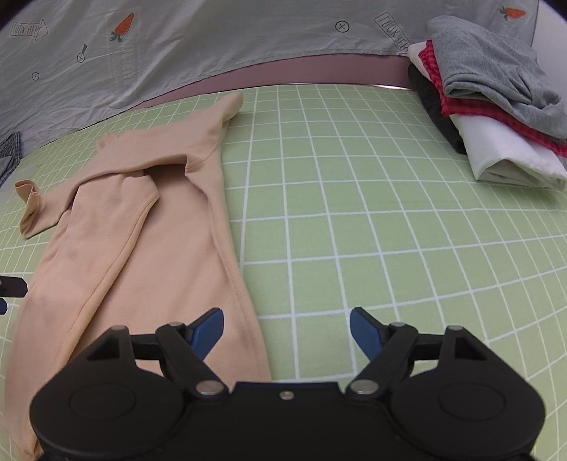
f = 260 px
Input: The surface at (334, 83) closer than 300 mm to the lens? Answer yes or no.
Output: No.
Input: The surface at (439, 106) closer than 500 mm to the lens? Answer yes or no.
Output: Yes.
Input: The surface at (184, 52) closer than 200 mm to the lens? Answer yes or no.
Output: No.
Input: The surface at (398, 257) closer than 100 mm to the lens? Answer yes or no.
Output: No.
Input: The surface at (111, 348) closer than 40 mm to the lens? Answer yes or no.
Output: No.
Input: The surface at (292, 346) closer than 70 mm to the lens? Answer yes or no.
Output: No.
